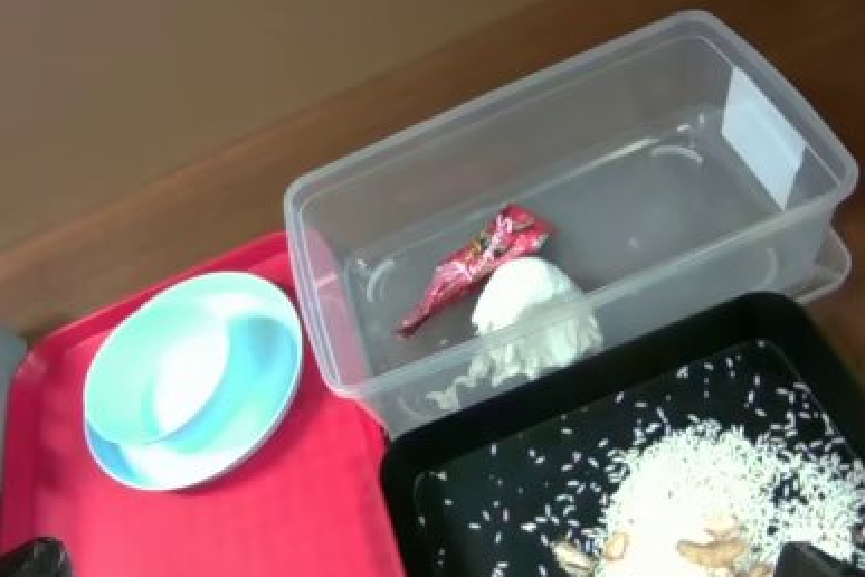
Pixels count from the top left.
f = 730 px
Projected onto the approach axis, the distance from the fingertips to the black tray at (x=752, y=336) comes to 332mm.
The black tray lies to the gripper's right.
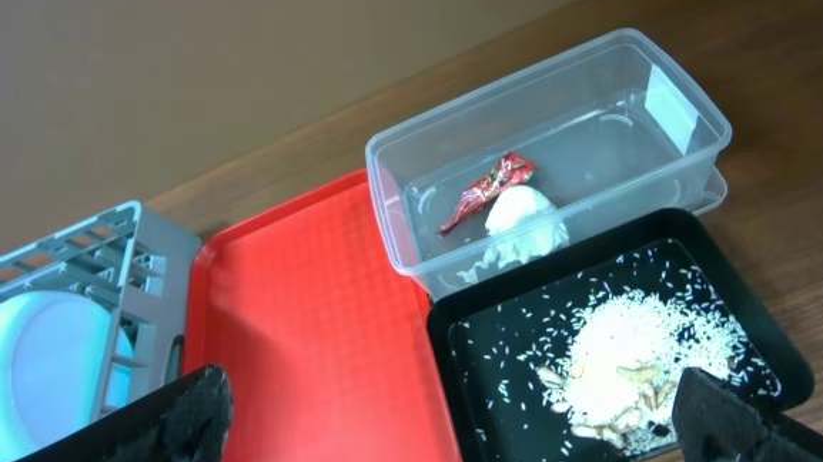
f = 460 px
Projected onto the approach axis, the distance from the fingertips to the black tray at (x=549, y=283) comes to 323mm.
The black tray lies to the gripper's right.
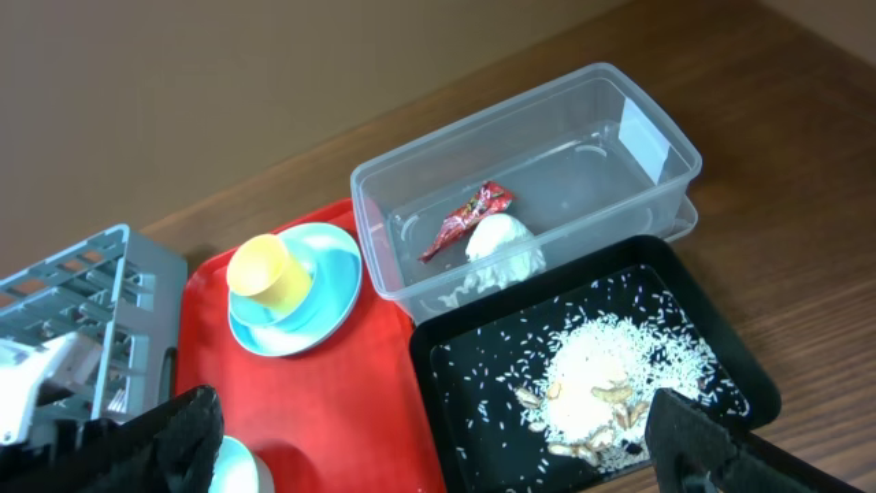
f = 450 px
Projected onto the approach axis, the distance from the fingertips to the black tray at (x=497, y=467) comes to 203mm.
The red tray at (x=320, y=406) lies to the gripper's left.
